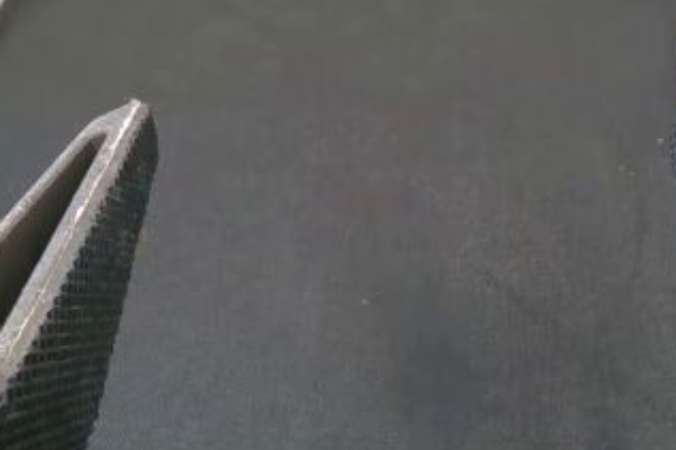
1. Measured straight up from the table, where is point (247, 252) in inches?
It's 0.0 inches up.
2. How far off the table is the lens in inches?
The camera is at 11.9 inches.
